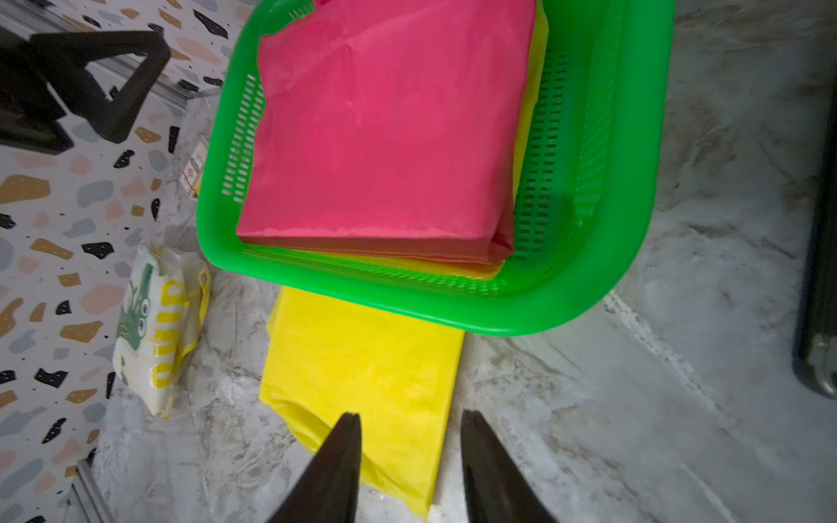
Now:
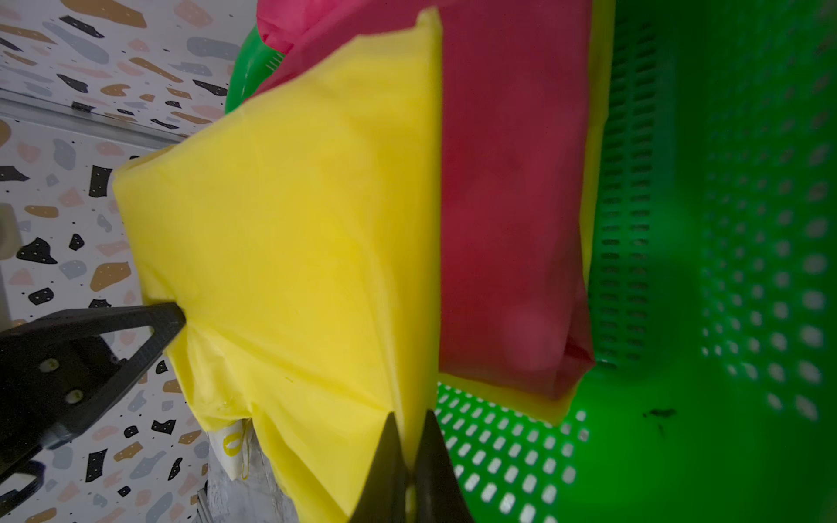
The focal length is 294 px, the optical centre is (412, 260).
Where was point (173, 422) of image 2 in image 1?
[66, 374]
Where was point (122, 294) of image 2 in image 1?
[36, 215]
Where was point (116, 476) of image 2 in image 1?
out of view
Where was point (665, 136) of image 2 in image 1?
[566, 120]
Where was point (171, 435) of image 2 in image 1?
[60, 389]
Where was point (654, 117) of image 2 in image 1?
[561, 108]
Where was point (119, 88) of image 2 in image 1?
out of view
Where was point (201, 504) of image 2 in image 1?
[82, 475]
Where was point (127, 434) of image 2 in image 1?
[2, 379]
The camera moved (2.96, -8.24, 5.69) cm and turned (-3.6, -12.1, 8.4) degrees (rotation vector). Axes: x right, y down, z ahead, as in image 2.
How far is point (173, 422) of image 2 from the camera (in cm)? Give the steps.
Match in image 1: (66, 374)
Lens distortion: small, but non-square pixels can throw off triangulation
Depth ≈ 64.5 cm
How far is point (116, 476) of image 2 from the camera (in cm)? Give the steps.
Match in image 1: out of view, so can't triangulate
Depth ≈ 58.6 cm
